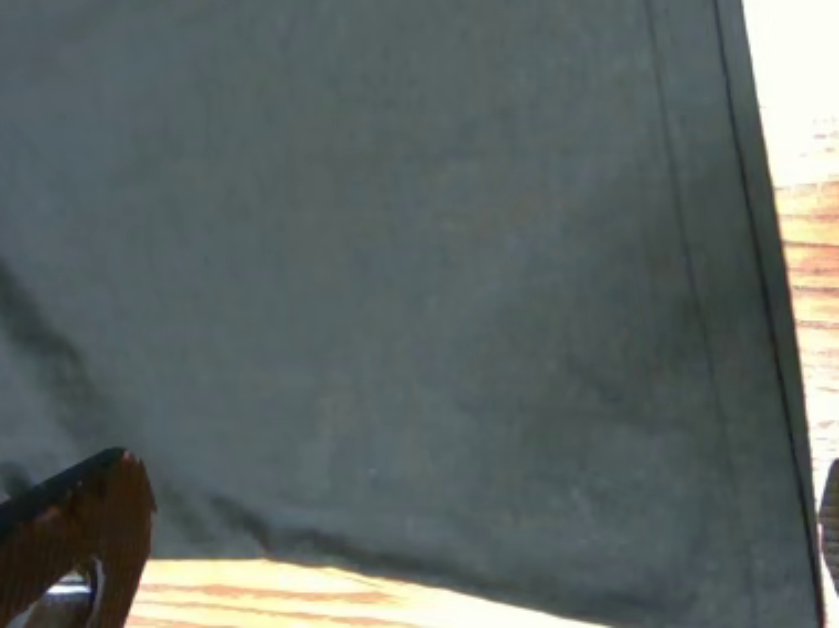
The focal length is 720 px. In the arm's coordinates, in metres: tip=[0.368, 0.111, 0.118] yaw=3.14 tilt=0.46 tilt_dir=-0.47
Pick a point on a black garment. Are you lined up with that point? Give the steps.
Black garment: pixel (277, 193)
Spot straight below the gripper: (664, 257)
Gap right in the picture ≈ -0.141 m
Gap up in the picture ≈ 0.008 m
Picture right, in the arm's axes = (cos(yaw), sin(yaw)) = (cos(3.14), sin(3.14)) = (-1.000, 0.002)
Picture up, in the arm's axes = (-sin(yaw), cos(yaw)) = (-0.002, -1.000)
Move = gap right * picture right + gap up * picture up = -0.141 * (-1.000, 0.002) + 0.008 * (-0.002, -1.000) = (0.141, -0.008) m
Goal = tip + move = (0.368, 0.111) + (0.141, -0.008) = (0.509, 0.103) m
Length of the move = sqrt(0.141^2 + (-0.008)^2) = 0.141 m
Lined up (within 0.02 m)? 0.141 >= 0.02, so no
